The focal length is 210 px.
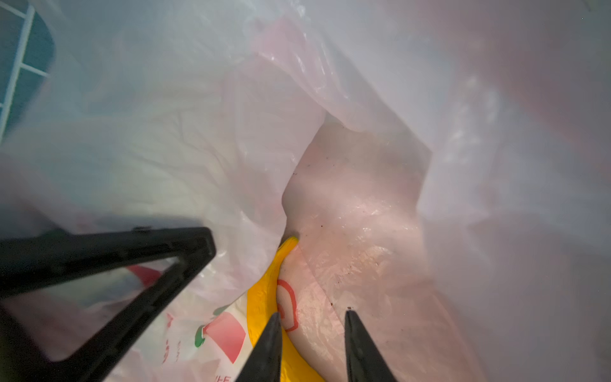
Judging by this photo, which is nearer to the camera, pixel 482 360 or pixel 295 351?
pixel 482 360

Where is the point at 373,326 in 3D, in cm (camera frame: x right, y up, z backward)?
(5.7, -10.7, -19.2)

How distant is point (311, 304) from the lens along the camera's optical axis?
8.66 inches

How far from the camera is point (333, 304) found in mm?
210

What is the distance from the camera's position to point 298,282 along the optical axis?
22.9 centimetres

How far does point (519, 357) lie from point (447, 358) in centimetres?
4.4

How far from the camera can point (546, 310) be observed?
142 millimetres

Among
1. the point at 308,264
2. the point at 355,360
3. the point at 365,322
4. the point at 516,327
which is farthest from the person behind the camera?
the point at 308,264

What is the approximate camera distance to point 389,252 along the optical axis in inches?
7.52

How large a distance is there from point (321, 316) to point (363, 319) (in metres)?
0.041

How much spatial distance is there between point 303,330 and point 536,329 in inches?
7.19

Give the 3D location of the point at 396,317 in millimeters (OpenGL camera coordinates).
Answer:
(74, -95, -184)

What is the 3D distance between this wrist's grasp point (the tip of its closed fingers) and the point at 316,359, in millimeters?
154

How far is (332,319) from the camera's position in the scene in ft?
0.686

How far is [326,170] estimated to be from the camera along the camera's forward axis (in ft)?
0.734

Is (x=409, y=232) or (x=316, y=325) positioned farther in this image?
(x=316, y=325)

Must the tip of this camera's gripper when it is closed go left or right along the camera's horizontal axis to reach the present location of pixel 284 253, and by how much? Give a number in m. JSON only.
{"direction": "left", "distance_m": 0.026}

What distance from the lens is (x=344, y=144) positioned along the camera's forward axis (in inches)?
8.49

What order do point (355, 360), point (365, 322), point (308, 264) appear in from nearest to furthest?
1. point (355, 360)
2. point (365, 322)
3. point (308, 264)

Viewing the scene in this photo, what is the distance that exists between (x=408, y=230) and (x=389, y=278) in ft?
0.141

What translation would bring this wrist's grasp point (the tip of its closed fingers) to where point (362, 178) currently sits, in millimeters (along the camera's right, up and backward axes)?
(52, 68, -112)

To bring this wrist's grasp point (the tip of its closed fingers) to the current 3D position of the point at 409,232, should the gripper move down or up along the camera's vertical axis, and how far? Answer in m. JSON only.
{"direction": "up", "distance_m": 0.023}

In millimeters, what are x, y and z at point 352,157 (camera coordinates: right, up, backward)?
(42, 38, -212)

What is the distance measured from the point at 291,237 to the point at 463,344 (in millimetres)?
166

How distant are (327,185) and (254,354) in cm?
16.8

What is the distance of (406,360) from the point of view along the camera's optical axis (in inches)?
7.01
